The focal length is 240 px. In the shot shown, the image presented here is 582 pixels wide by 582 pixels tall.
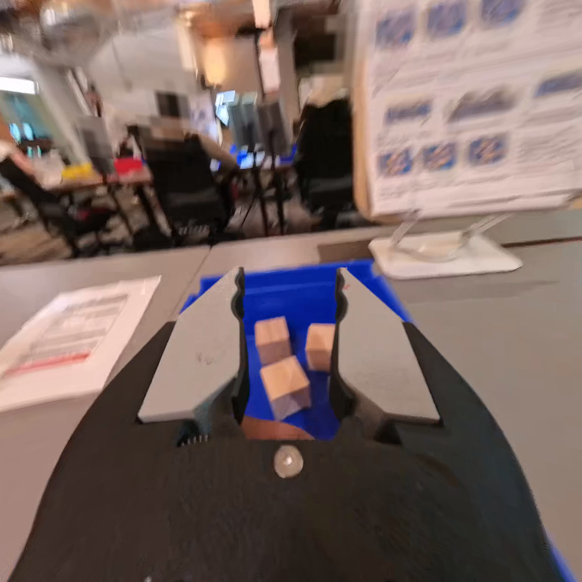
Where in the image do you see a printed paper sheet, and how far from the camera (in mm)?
[69, 340], 395 mm

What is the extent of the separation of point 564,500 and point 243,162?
7.814ft

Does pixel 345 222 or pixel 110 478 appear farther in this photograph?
pixel 345 222

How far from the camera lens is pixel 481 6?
0.911ft

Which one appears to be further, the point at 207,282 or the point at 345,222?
the point at 345,222

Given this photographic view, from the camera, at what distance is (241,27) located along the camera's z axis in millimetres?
2786

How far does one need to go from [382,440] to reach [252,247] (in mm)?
580

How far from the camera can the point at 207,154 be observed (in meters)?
1.74

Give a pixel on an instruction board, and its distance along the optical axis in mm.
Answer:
[472,104], 306 mm

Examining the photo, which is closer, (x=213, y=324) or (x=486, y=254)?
(x=213, y=324)

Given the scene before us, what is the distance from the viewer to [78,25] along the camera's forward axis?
3904mm

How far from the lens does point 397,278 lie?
43.1 cm

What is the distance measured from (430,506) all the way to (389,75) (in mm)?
415

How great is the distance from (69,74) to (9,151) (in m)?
4.51

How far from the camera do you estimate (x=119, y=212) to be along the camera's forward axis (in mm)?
1833

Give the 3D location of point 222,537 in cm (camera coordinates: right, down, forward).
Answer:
(-1.1, 4.1, 4.0)

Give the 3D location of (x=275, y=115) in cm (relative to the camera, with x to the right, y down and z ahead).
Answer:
(-8.6, -100.7, 139.7)

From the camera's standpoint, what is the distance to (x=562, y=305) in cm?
33.3

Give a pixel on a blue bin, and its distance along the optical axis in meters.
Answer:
(283, 289), 0.305 meters

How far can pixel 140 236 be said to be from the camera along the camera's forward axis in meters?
2.48
